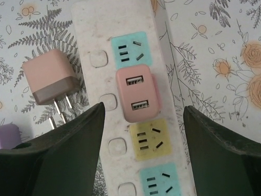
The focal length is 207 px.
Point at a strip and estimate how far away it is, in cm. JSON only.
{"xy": [95, 27], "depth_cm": 19.6}
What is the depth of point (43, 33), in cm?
22.6
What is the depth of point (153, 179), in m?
0.188
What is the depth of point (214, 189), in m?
0.082
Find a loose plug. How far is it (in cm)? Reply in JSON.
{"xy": [51, 78], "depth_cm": 19.7}
